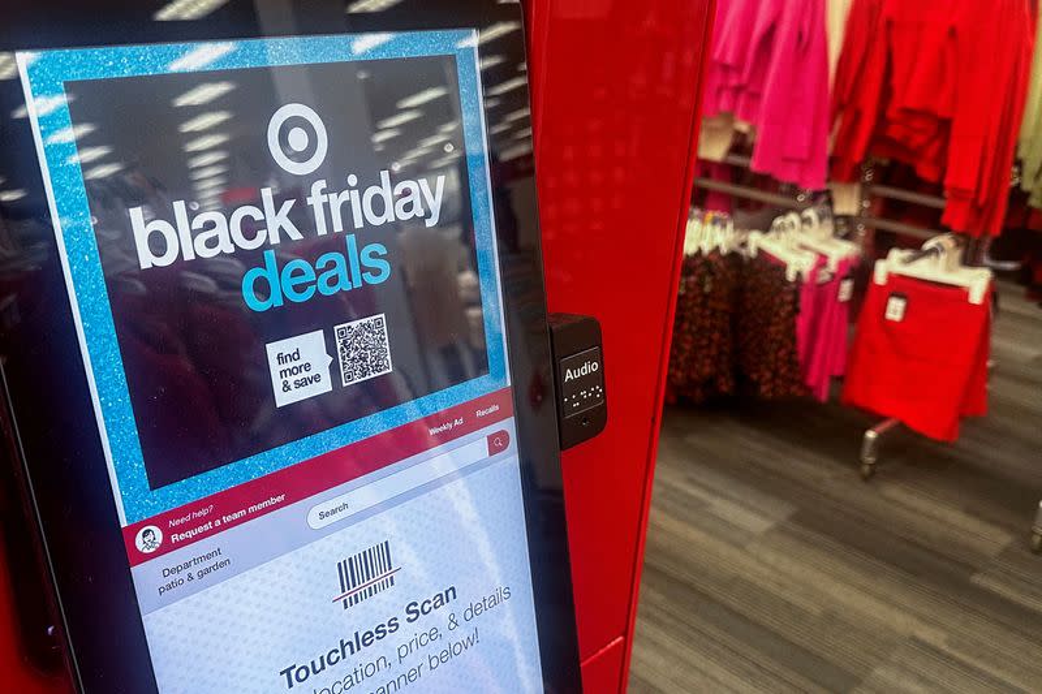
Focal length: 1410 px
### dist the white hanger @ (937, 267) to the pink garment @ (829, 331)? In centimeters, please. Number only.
33.5

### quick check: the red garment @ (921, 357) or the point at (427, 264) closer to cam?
point at (427, 264)

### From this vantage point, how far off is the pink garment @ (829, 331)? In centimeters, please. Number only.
377.7

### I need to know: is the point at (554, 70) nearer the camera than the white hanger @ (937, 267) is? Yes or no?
Yes.

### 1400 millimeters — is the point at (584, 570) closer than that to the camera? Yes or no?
No.

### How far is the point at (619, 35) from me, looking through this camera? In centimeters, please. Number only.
199.8

